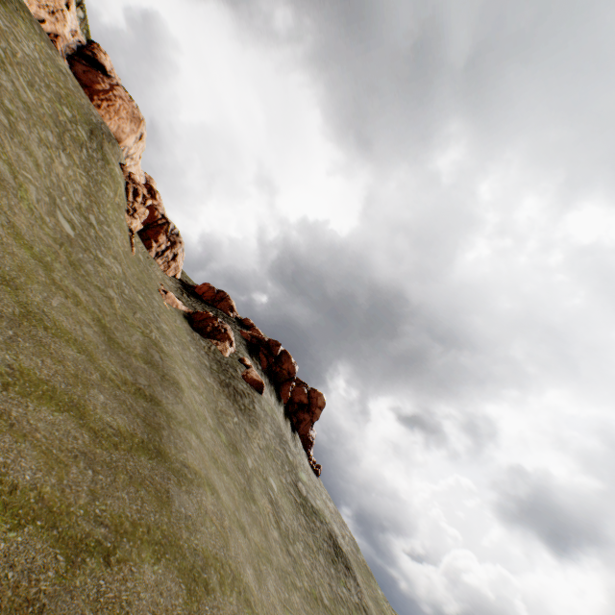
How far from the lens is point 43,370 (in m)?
8.19

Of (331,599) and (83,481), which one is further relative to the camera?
(331,599)

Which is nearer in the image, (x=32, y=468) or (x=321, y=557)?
(x=32, y=468)

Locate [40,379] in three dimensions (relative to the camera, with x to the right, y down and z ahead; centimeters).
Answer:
(-683, 183, 788)

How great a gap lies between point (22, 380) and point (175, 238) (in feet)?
125

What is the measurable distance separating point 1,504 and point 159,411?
711 cm

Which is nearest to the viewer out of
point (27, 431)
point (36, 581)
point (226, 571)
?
point (36, 581)

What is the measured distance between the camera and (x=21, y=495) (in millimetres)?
5492

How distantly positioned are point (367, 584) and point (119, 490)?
34.8 metres

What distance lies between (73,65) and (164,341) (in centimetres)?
3608

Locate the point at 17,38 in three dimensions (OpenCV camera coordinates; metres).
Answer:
(-18.86, -17.48, 20.02)

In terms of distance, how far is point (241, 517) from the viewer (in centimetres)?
1368

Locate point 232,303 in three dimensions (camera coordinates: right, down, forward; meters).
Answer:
(-11.71, -0.67, 47.75)

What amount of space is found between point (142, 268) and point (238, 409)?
15963 mm

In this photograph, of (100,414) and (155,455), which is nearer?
(100,414)

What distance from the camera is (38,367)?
26.6 ft

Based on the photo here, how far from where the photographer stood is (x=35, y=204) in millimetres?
13766

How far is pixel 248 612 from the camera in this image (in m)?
8.69

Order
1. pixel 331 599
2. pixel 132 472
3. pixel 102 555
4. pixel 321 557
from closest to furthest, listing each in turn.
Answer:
pixel 102 555 → pixel 132 472 → pixel 331 599 → pixel 321 557

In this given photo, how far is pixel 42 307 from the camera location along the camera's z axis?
392 inches

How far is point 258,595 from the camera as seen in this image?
407 inches

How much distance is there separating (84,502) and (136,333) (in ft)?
37.1

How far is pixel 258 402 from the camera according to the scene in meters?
29.3
